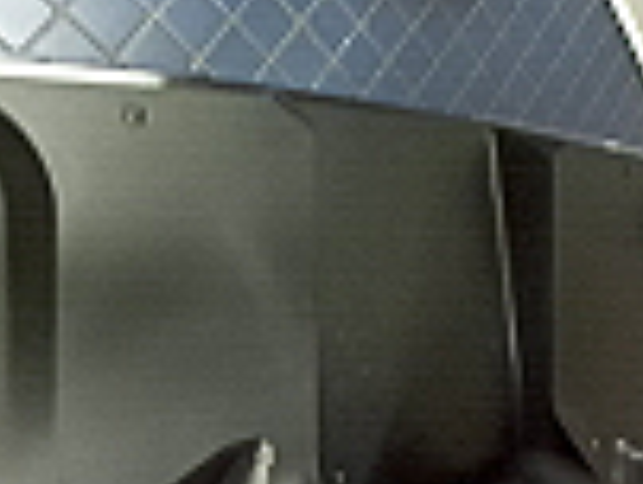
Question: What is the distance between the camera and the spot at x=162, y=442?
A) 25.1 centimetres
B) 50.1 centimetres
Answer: A)

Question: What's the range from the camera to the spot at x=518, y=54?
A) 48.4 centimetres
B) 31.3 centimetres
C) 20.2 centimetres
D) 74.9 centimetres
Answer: D)

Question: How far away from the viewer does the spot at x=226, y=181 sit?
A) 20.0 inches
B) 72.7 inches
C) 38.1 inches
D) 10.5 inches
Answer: D)

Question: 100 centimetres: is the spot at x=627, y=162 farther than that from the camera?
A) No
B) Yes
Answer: A)

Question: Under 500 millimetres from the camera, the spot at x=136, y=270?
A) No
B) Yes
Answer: B)

